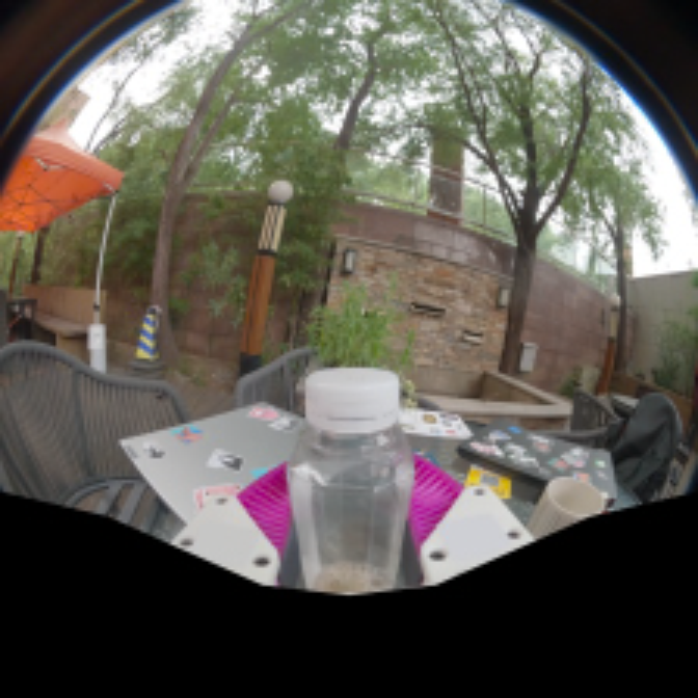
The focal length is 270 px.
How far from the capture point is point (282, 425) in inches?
17.91

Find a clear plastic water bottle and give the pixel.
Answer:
[350,493]

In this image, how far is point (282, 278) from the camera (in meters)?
2.67

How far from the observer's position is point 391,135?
2.71m

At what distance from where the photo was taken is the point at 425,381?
353.2 cm

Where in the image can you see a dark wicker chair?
(70,422)

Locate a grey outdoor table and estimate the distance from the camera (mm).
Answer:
(194, 462), 275 mm

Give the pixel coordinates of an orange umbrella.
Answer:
[51,176]

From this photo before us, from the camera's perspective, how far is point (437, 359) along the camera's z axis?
349.4cm

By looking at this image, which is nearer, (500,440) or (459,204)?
(500,440)

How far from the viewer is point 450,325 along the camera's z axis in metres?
3.43

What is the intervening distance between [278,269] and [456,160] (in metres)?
2.84

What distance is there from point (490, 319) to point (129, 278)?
4954 mm

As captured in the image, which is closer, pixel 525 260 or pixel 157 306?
pixel 157 306

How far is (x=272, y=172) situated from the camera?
2.41m

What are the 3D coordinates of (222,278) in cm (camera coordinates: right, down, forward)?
(-118.0, -63.3, 226.2)

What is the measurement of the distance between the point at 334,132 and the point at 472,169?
195.6 centimetres

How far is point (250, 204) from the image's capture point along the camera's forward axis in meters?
2.47

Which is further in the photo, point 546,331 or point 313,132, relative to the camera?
point 546,331

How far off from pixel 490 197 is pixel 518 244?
2.622 ft

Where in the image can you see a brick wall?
(437, 288)

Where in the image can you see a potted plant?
[363, 331]

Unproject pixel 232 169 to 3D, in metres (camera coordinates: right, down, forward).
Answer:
(-1.323, -1.982, 2.332)
